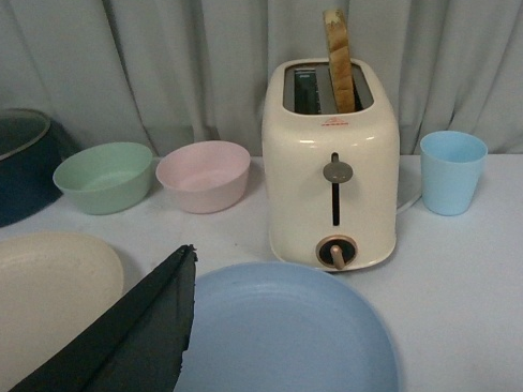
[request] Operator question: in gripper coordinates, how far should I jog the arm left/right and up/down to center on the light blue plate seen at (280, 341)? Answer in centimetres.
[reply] 4.1 centimetres to the left, 25.3 centimetres down
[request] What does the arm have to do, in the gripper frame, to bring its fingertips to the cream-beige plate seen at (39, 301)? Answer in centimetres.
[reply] 27.8 centimetres to the left, 26.0 centimetres down, 20.4 centimetres forward
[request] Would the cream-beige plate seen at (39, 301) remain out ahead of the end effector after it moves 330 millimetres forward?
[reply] nope
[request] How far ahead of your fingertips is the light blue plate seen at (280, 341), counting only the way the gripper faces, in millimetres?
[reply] roughly 158 millimetres
